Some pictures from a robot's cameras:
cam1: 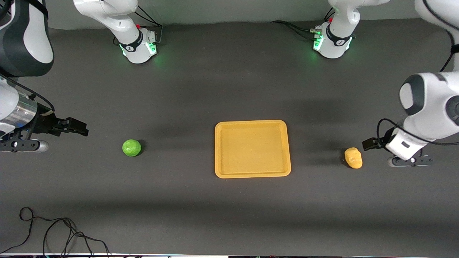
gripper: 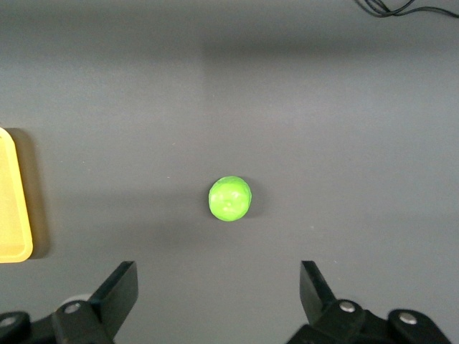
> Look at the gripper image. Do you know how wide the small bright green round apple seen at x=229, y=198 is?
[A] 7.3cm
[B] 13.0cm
A
